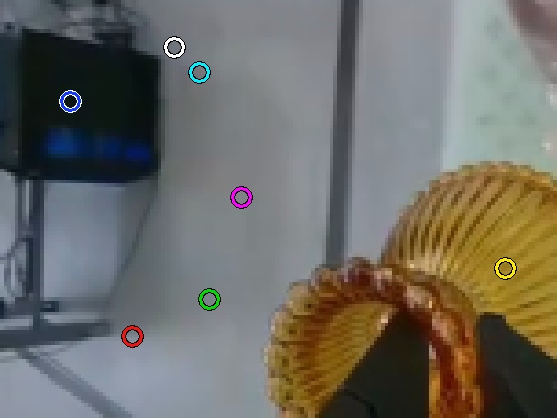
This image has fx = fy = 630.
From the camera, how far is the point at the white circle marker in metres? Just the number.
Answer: 2.33
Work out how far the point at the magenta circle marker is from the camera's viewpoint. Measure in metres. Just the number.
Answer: 2.00
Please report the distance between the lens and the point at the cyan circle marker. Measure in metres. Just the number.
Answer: 2.19
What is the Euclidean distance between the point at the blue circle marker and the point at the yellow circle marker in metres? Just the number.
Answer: 2.24
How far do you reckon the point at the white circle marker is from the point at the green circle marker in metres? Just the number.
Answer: 0.90
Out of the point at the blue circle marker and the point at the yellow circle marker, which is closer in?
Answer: point at the yellow circle marker
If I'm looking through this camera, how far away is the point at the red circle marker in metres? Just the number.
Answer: 2.58
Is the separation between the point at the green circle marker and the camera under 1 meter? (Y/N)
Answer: N.
